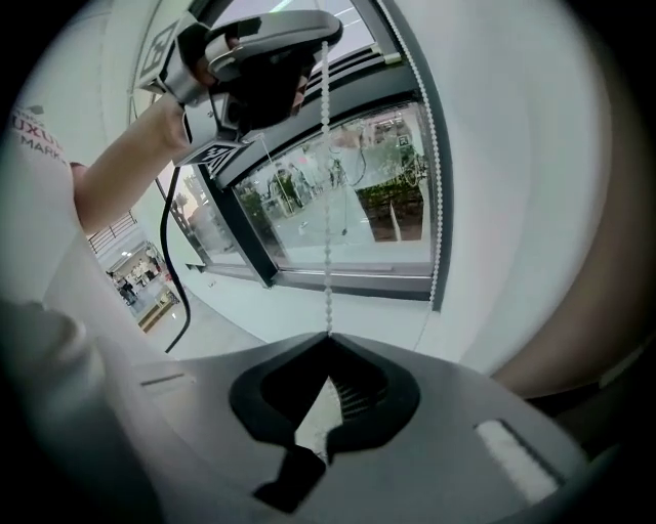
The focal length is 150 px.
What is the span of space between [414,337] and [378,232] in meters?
0.39

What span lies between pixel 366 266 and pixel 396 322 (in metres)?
0.27

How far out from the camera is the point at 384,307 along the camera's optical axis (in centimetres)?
52.9

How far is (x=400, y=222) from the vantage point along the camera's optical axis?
0.51 metres

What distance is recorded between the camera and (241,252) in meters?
0.78

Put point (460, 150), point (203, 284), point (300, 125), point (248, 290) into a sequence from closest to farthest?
point (460, 150), point (300, 125), point (248, 290), point (203, 284)

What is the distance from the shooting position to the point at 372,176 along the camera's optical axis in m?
0.44

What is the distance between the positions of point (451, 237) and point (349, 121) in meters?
0.41

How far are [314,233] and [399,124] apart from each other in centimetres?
53.0

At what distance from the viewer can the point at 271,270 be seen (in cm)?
90.7

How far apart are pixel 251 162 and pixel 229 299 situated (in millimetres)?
1106

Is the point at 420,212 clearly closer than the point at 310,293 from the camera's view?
Yes

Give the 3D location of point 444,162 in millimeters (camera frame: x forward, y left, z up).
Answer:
(247, -232, 202)

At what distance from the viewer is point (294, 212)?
0.66 meters

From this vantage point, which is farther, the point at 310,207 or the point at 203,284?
the point at 203,284

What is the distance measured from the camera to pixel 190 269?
2182mm

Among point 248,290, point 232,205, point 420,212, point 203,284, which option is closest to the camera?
point 420,212

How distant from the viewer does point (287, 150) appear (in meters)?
0.45

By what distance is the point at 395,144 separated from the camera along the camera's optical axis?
355 millimetres

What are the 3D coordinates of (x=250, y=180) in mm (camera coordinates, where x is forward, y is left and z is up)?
(609, 370, 358)

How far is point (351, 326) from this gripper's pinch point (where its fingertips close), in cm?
48.3

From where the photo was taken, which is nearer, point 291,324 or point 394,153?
point 394,153

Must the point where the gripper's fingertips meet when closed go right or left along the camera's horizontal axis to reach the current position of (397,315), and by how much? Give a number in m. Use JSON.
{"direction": "right", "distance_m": 0.231}

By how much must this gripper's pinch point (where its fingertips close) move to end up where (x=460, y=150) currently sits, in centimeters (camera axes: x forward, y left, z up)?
(9.8, -25.0, 25.9)

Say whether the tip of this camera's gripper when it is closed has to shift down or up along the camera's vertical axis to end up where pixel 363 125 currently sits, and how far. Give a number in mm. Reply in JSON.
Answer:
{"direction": "up", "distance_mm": 420}

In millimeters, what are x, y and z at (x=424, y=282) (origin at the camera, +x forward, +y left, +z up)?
(495, -327, -84)

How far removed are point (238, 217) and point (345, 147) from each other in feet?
2.03
